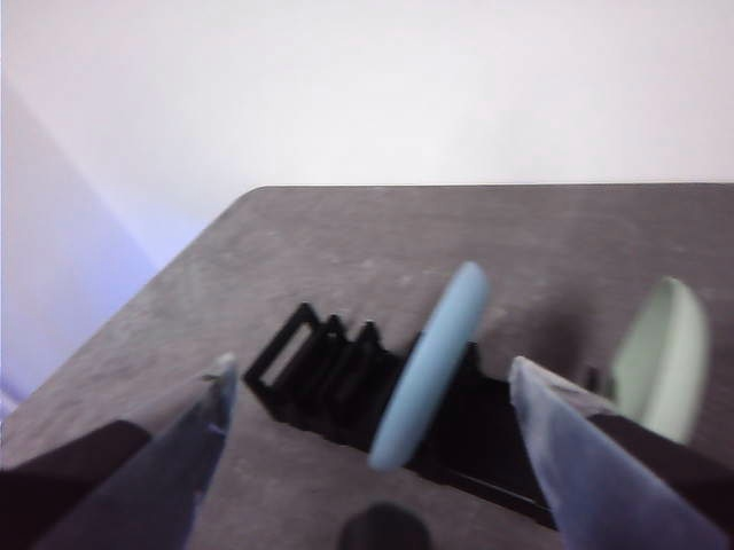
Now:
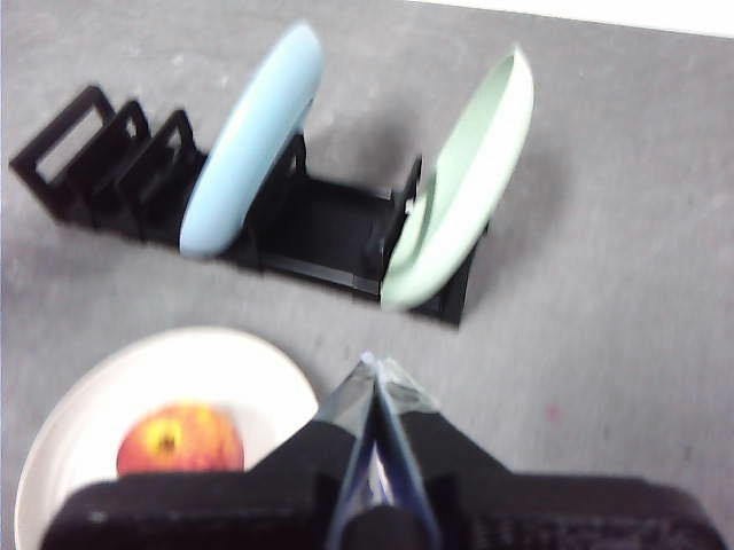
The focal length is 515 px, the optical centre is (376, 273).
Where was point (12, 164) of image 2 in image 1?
[243, 378]
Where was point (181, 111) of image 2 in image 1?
[371, 323]
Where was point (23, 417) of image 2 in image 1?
out of view
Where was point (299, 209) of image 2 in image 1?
[476, 410]
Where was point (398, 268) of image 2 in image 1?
hidden
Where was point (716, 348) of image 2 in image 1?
out of view
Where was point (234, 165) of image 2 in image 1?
[413, 409]
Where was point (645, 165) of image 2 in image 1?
out of view
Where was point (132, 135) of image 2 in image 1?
[332, 339]
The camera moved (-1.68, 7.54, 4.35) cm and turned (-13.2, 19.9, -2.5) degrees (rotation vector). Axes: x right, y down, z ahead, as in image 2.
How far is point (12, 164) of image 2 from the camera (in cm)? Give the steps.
Match in image 1: (243, 378)
Lens distortion: small
Without the rotation = (243, 378) rotated by (13.2, -19.9, 2.5) degrees = (26, 253)
Parallax in y = 253 - 164 = 89 px
Pixels from centre = 253 - 273 = -20 px
Depth = (focal length * move down - pixels from centre * move ahead) / parallax = (515 * 7.54 - (-20) * 4.35) / 89 = (3883.1 - (-87)) / 89 = 3970.1 / 89 = 44.6 cm
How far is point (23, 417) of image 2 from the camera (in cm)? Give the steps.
Match in image 1: out of view, so can't triangulate
Estimated depth ~ 39.1 cm
